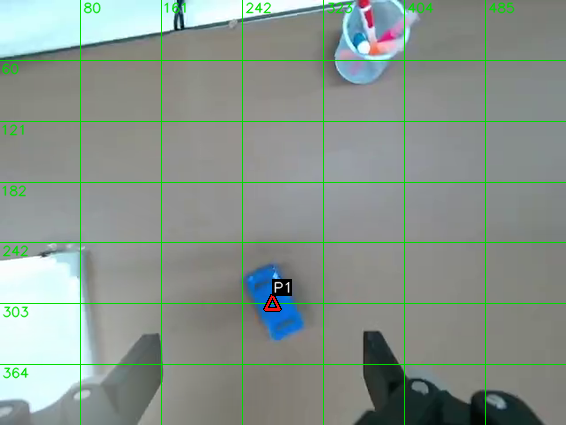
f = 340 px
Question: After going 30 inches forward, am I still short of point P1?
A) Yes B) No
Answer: B

